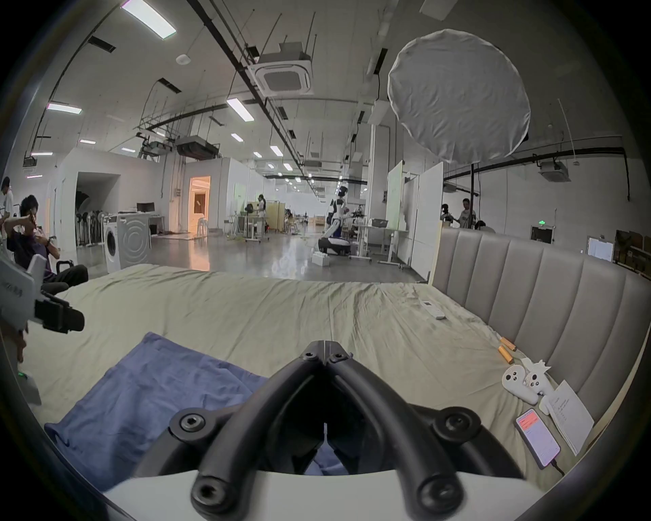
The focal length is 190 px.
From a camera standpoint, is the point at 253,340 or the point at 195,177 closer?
the point at 253,340

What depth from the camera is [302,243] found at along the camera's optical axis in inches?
218.17

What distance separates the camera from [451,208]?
753.4 cm

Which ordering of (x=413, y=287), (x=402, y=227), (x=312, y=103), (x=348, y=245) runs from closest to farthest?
(x=413, y=287), (x=402, y=227), (x=348, y=245), (x=312, y=103)

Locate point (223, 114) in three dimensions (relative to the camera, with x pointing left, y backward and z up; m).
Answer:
(3.641, -4.929, 5.228)

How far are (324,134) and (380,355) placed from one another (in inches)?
325.28

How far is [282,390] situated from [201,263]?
3.65 metres

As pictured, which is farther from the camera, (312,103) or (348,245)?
(312,103)

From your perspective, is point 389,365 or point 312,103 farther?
point 312,103

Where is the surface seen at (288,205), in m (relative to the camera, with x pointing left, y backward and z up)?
(1.437, -7.098, 2.126)

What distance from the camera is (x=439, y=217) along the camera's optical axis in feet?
7.47

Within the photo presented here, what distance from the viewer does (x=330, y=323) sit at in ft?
1.96

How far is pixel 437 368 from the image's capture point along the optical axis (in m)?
0.38

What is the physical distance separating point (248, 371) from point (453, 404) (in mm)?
446

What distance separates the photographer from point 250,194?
23.468 feet

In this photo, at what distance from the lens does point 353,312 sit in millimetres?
672

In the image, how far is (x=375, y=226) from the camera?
377.2cm

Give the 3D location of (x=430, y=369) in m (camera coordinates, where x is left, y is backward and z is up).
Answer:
(-0.259, -0.382, -0.269)

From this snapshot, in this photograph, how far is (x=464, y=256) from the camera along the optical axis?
741mm

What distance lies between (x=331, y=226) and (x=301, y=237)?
2578 millimetres

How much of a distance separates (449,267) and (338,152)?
7.68 meters

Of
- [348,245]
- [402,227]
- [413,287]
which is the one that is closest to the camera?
[413,287]

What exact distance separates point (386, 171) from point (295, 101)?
159.44 inches
